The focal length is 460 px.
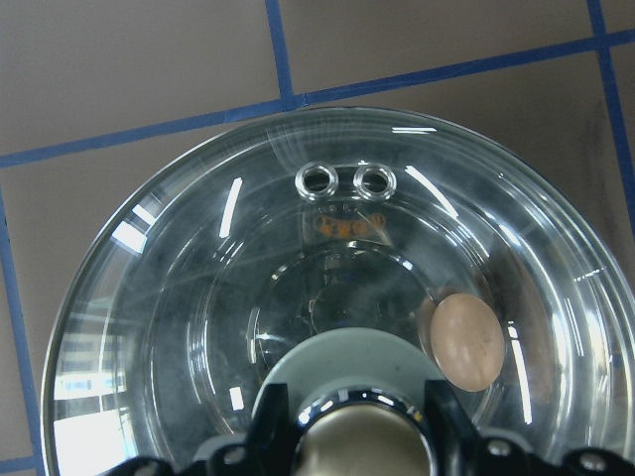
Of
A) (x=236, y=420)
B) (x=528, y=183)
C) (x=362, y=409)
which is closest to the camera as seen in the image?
(x=362, y=409)

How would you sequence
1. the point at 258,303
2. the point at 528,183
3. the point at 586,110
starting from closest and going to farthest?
the point at 528,183 < the point at 258,303 < the point at 586,110

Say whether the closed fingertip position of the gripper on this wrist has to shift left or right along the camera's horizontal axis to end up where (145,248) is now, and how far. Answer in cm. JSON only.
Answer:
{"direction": "left", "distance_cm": 9.6}

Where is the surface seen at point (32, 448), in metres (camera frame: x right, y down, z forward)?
(-0.229, 0.168, 0.357)

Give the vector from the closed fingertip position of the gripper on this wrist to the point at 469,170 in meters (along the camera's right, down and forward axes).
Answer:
(0.057, -0.090, 0.054)

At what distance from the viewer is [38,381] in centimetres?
35.9

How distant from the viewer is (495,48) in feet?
1.145

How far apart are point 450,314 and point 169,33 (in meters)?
0.299

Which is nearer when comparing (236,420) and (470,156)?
(470,156)

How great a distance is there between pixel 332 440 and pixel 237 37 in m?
0.319

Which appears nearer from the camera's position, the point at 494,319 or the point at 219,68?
the point at 494,319

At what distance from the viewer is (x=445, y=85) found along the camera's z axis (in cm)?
35.0

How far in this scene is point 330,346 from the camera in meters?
0.166

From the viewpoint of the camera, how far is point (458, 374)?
256mm

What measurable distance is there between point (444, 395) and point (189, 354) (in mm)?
159

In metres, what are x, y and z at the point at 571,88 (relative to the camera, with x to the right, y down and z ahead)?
(0.187, -0.111, 0.346)

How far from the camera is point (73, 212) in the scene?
1.182ft

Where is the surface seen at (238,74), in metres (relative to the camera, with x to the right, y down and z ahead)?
(-0.066, -0.125, 0.358)

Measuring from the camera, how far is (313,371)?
6.31 inches

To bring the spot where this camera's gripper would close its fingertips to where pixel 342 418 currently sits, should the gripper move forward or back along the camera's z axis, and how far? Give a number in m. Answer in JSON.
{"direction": "back", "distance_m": 0.022}

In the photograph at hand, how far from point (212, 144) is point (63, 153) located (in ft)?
0.703

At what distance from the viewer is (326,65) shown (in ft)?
1.164

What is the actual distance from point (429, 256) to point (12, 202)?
1.067 feet

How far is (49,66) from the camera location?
36.5 centimetres

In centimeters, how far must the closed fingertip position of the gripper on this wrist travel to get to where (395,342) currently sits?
2.7

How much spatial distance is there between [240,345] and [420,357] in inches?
5.50

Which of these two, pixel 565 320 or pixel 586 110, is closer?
pixel 565 320
